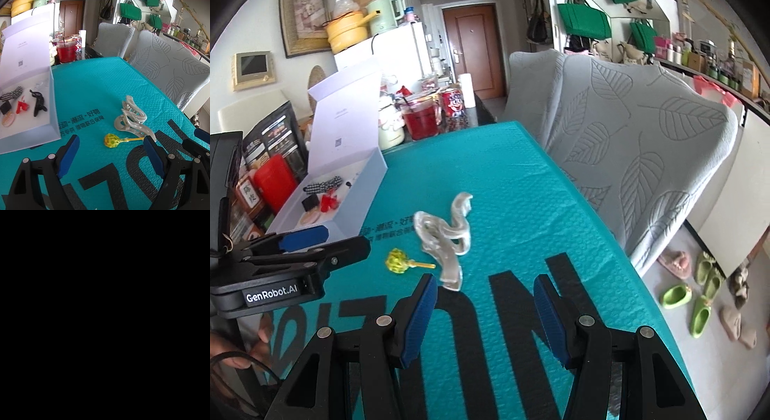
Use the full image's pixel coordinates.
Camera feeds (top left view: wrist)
The photo places the yellow lollipop @ 111,140 at a depth of 164mm.
Comparing how far pixel 90,185 and pixel 57,154 are from the camera, the nearer is pixel 57,154.
Seen from the camera, the black clip @ 38,103 lies at a depth of 205mm.
